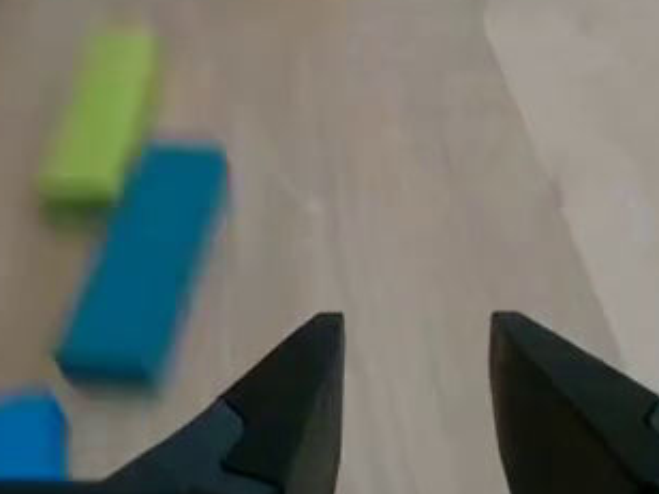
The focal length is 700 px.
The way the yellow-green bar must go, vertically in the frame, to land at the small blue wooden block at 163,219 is down.
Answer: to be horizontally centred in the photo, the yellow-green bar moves right.
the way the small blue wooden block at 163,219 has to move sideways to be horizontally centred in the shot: right.
